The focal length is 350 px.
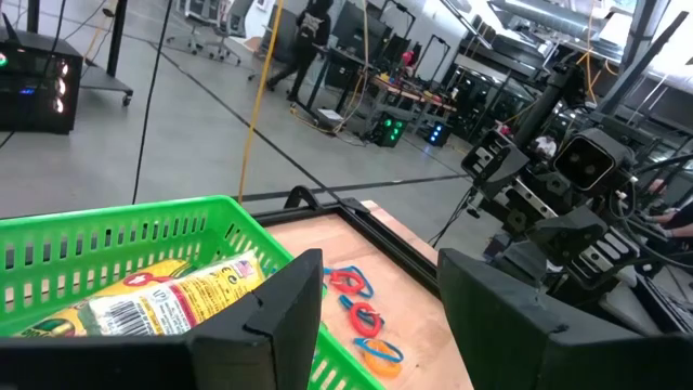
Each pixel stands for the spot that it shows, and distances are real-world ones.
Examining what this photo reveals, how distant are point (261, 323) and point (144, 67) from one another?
430.9 centimetres

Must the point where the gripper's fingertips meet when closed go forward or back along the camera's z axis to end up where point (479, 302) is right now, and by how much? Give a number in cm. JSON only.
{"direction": "back", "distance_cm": 3.0}

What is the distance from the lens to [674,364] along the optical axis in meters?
0.037

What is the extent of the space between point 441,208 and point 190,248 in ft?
12.386

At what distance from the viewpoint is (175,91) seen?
346.2 cm

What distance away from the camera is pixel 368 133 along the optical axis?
4.906 meters

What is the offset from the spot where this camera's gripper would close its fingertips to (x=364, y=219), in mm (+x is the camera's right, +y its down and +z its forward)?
(24, 28, 687)

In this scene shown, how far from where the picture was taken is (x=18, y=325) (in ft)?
0.598

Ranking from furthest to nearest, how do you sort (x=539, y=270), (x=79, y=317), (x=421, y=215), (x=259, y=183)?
(x=421, y=215)
(x=259, y=183)
(x=539, y=270)
(x=79, y=317)

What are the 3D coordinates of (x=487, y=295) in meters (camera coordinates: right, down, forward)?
(0.030, 0.021, 0.075)

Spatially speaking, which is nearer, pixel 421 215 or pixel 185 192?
pixel 185 192

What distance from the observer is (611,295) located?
0.916 metres

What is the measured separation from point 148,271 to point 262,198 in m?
2.273

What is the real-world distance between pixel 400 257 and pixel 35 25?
2.637 m

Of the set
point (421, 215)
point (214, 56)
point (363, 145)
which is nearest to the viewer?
point (421, 215)

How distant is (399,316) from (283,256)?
0.384 metres

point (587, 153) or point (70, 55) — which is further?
point (70, 55)

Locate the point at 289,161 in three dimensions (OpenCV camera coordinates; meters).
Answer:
(-0.537, -0.329, 3.165)

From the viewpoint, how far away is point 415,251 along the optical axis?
75.0 centimetres

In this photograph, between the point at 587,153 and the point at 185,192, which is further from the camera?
the point at 185,192

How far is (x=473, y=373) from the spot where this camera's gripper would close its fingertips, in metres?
0.040

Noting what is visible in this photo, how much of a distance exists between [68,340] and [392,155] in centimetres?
490.2

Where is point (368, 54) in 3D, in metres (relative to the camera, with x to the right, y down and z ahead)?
(0.243, -1.798, 4.378)

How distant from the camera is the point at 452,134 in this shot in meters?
6.140

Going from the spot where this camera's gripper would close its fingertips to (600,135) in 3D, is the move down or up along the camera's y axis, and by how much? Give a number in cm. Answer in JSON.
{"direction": "up", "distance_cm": 8.0}

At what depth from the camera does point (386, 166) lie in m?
4.293

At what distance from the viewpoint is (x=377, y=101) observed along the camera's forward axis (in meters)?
4.837
